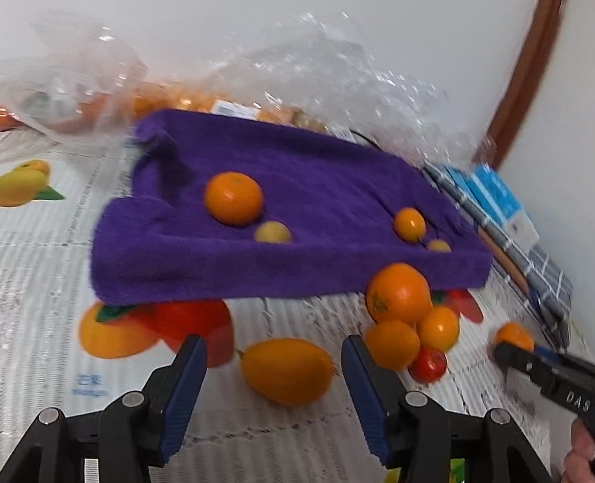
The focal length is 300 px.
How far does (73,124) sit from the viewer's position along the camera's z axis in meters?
0.220

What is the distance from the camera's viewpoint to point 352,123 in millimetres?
429

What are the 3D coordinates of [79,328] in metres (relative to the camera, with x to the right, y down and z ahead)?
(-0.108, 0.042, 0.116)

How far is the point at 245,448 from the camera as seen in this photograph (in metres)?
0.106

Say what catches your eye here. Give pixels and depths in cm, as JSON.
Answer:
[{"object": "oval orange fruit", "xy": [287, 371], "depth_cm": 12.1}, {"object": "mandarin", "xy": [234, 197], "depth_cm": 19.7}, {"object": "small red apple", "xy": [429, 364], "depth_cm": 16.1}, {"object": "yellowish small fruit", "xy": [273, 233], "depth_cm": 19.0}]

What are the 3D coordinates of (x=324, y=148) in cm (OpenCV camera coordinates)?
(3.4, -11.6, 36.3)

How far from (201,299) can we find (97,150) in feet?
0.665

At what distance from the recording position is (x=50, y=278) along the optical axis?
0.128 m

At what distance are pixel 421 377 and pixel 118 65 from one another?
312 millimetres

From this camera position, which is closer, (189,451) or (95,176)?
(189,451)

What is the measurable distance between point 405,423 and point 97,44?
0.297m

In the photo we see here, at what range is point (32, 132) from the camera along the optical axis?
8.64 inches

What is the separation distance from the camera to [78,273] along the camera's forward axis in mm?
139

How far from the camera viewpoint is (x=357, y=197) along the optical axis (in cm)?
32.6

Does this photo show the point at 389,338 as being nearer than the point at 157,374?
No

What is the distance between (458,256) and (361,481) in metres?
0.201

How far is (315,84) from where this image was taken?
420 mm

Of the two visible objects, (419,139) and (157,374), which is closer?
(157,374)
